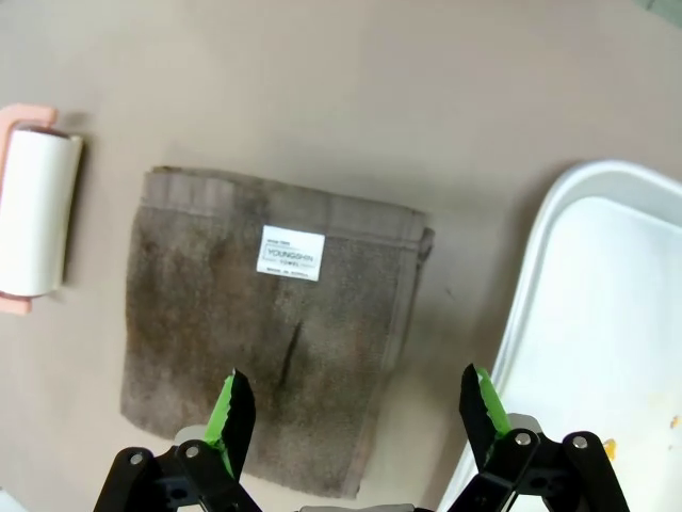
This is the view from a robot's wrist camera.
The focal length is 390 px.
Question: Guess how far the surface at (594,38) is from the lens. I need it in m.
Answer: It's roughly 0.163 metres from the lens.

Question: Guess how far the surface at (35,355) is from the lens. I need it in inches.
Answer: I'd estimate 9.7 inches.

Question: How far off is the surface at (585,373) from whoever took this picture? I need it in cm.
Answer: Looks like 17.6 centimetres.

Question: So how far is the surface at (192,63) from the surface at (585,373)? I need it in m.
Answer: roughly 0.290 metres

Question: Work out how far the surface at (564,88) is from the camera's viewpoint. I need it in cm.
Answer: It's 17.0 centimetres away.

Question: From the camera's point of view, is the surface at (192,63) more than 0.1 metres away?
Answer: yep

